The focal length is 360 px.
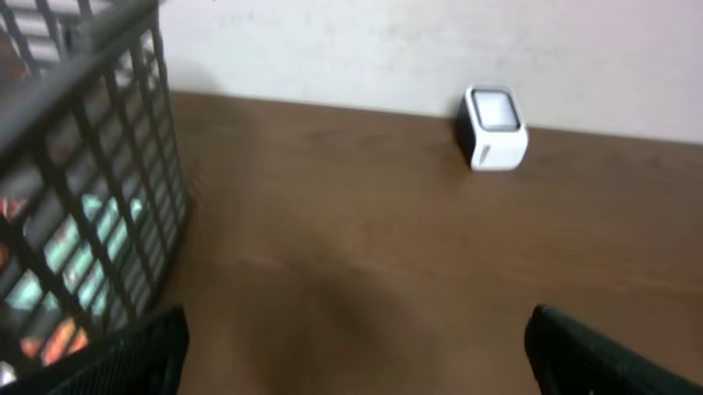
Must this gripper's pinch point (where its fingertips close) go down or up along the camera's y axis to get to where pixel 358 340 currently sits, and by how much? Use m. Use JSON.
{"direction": "down", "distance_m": 0.113}

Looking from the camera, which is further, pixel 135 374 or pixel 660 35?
pixel 660 35

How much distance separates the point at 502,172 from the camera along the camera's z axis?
1.888ft

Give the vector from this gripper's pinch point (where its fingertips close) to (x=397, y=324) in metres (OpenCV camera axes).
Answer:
(0.046, 0.102, 0.287)

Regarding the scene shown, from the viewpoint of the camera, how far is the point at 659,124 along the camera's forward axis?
26.50 inches

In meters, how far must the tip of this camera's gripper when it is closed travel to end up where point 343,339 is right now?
0.29

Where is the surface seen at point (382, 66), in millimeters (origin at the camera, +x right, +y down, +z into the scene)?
(48, -225, 608)

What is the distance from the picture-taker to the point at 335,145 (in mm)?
580

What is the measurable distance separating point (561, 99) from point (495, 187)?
243mm

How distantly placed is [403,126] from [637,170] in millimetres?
418

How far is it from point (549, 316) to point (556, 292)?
406mm

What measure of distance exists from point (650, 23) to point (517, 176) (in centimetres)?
30.7

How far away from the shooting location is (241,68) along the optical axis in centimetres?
61.6

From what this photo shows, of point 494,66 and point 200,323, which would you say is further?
point 494,66

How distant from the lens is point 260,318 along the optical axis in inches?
14.58

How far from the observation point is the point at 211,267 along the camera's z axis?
406 mm

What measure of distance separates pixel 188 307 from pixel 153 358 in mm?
323

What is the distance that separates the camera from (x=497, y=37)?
0.57 metres

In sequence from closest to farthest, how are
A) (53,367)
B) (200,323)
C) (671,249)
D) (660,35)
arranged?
(53,367)
(200,323)
(671,249)
(660,35)

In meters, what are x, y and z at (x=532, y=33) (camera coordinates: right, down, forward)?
(0.282, -0.262, 0.562)

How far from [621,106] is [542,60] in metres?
0.20

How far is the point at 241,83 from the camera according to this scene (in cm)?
63.7

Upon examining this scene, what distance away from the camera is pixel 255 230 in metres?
0.45

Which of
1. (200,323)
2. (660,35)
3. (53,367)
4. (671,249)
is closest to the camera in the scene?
(53,367)

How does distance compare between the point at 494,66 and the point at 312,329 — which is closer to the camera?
the point at 312,329

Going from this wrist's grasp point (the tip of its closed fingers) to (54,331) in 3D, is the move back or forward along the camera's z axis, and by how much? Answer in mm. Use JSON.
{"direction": "forward", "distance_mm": 102}

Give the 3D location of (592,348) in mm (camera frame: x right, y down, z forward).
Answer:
(47, 30, 70)
